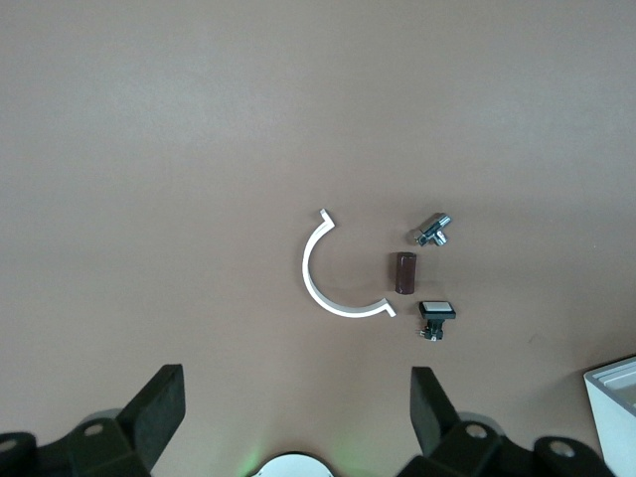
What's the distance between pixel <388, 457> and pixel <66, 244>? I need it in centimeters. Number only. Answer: 65.6
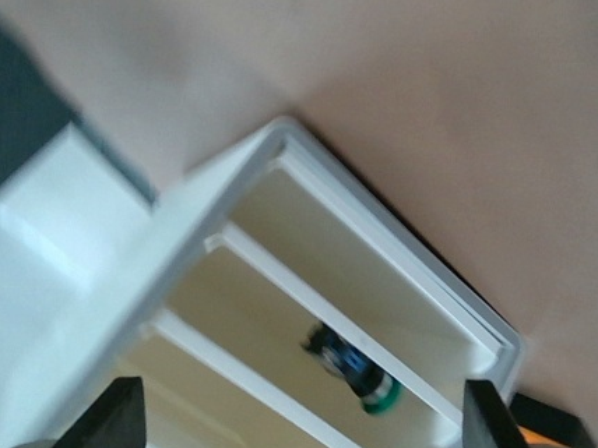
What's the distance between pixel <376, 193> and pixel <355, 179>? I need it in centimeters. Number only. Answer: 1.9
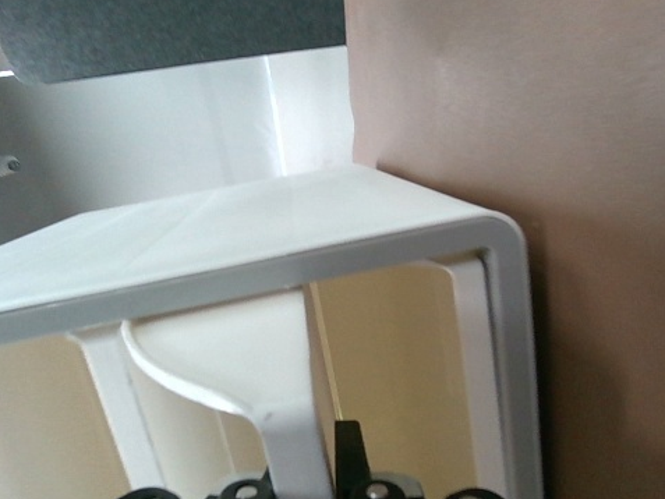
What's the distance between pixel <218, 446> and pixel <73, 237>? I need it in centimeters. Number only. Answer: 18.3
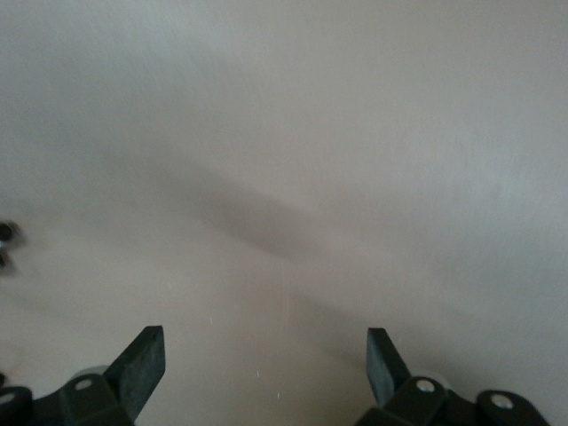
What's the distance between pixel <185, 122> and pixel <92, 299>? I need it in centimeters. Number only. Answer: 16.2
